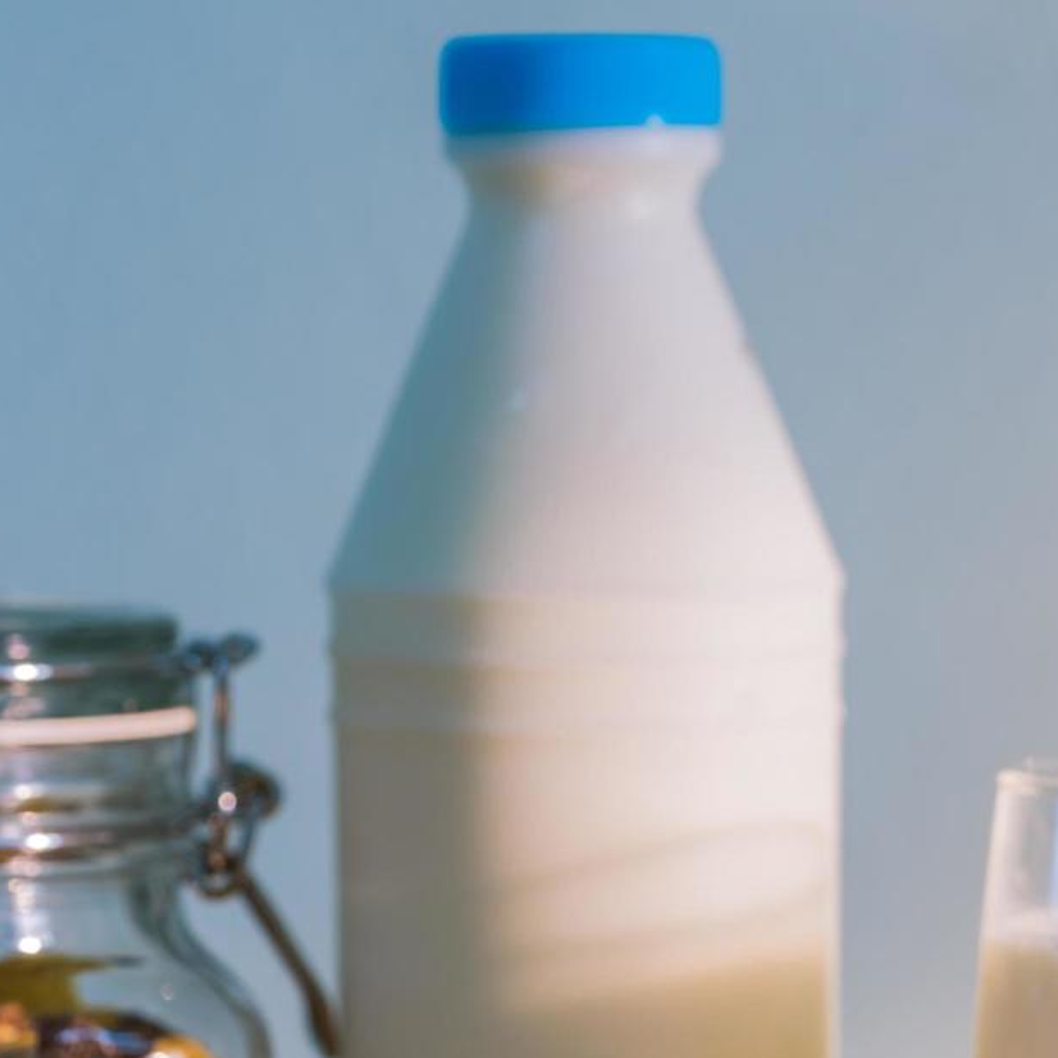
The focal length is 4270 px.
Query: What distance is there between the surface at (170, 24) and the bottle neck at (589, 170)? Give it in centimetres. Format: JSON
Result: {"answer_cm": 19}
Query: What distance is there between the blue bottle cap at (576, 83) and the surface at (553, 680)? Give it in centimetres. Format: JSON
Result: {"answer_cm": 9}
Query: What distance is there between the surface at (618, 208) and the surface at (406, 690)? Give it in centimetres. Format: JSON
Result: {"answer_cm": 8}
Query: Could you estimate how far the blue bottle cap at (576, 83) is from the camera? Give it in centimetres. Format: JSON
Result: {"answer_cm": 63}
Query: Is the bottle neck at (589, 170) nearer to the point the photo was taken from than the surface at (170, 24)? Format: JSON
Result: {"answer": true}
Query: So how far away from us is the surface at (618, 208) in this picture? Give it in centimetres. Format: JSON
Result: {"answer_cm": 64}
